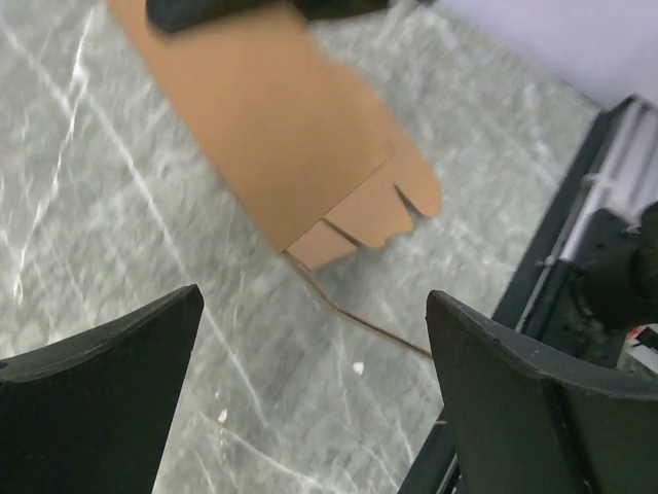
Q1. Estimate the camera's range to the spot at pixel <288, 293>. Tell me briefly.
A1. The spot at pixel <288, 293> has a depth from the camera of 32.6 cm.

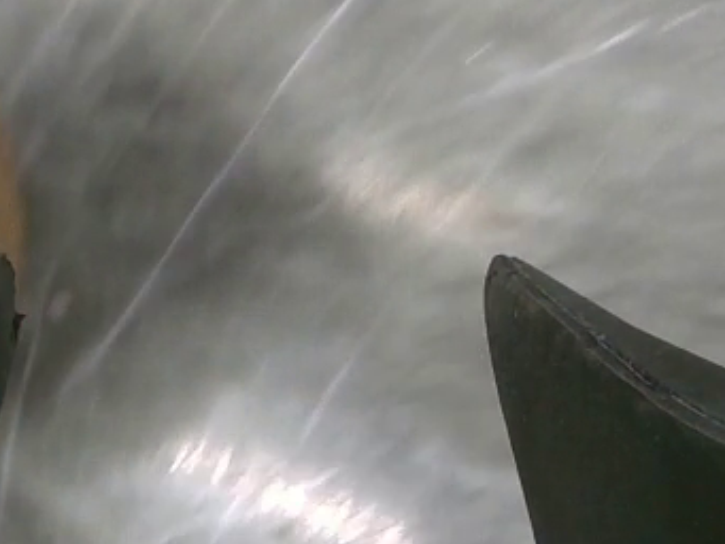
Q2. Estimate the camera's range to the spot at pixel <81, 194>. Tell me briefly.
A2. The spot at pixel <81, 194> has a depth from the camera of 30.0 cm.

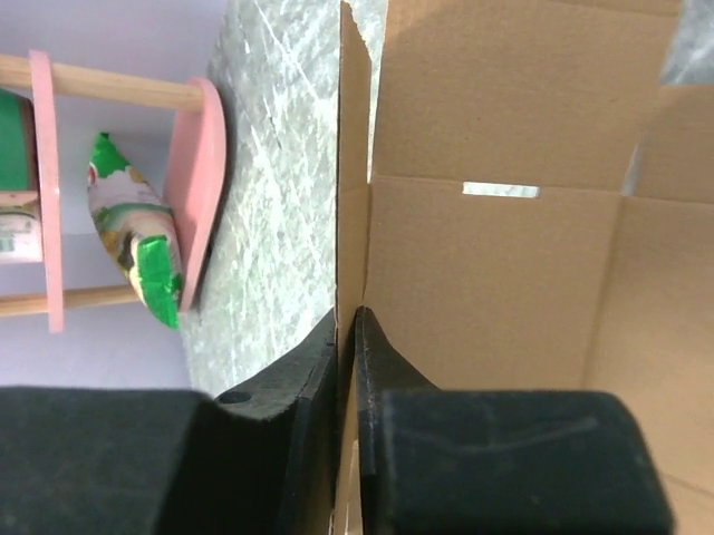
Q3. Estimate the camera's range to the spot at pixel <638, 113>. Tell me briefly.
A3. The spot at pixel <638, 113> has a depth from the camera of 16.9 cm.

